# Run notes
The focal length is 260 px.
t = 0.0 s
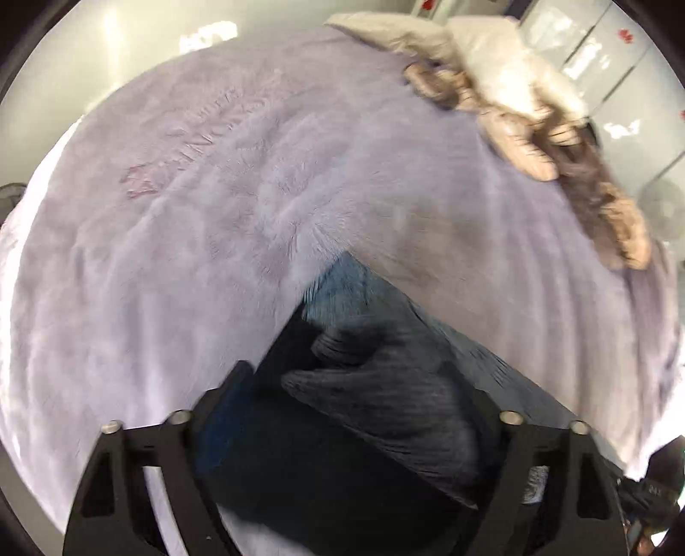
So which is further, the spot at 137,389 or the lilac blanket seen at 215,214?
The lilac blanket seen at 215,214.
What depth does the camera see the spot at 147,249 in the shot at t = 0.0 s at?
~5.7 inches.
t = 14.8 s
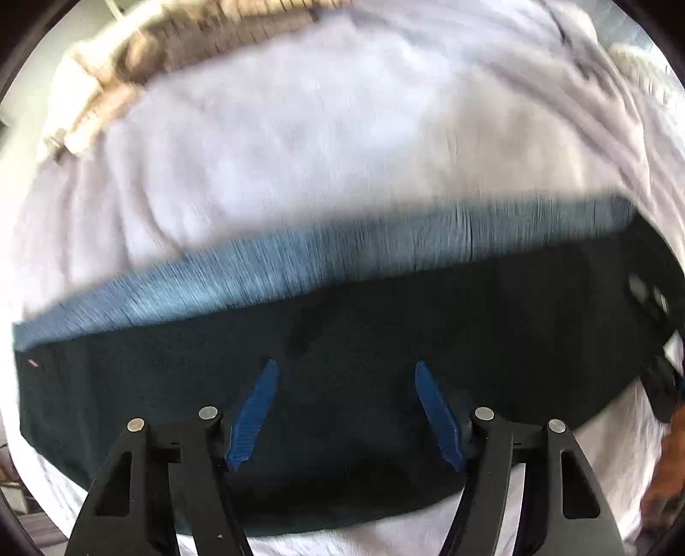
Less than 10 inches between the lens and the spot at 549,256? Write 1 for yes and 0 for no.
1
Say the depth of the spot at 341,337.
~5.7 inches.
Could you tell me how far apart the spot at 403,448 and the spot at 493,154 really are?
~8.7 inches.
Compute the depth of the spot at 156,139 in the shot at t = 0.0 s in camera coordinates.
~6.5 inches.
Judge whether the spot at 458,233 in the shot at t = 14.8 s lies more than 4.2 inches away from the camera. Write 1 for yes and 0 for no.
1
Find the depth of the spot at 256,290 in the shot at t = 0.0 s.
~6.4 inches.
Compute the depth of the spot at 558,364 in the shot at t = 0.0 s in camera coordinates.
~7.2 inches.
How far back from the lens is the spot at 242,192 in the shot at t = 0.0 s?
~6.9 inches.
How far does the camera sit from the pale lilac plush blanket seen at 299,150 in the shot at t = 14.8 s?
~6.9 inches.
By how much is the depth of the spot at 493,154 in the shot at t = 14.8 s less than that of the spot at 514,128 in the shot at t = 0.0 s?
6.2 inches.
